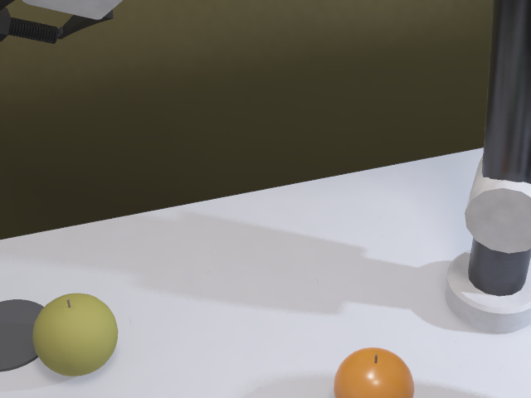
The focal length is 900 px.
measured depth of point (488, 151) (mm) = 840
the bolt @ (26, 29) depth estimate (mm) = 960
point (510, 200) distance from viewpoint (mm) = 835
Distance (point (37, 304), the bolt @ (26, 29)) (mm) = 295
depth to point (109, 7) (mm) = 887
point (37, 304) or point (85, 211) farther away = point (85, 211)
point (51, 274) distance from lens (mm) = 1018
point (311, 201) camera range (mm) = 1111
